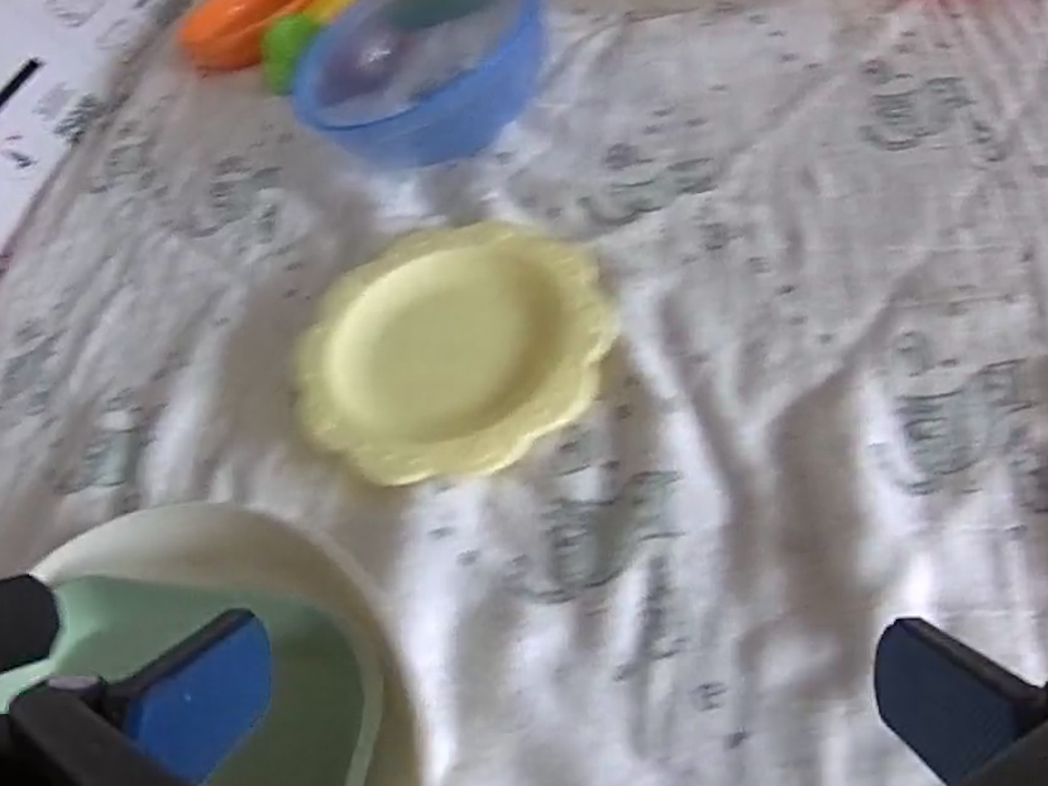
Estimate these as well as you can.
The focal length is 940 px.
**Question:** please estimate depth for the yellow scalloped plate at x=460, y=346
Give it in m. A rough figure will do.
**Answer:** 0.29 m

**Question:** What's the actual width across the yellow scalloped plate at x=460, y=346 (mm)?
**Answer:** 100 mm

